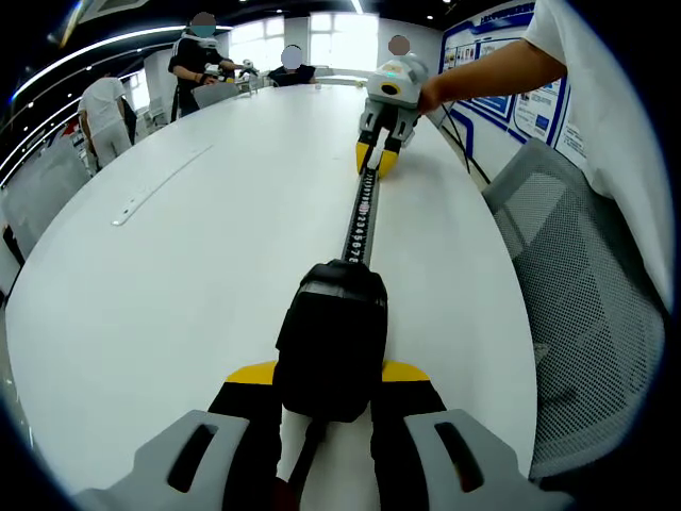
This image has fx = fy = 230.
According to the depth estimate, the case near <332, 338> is 3 inches from the camera.
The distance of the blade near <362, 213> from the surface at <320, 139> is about 11 inches.
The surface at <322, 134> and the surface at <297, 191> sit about 10 inches from each other.
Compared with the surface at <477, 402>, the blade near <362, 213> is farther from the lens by 5 inches.
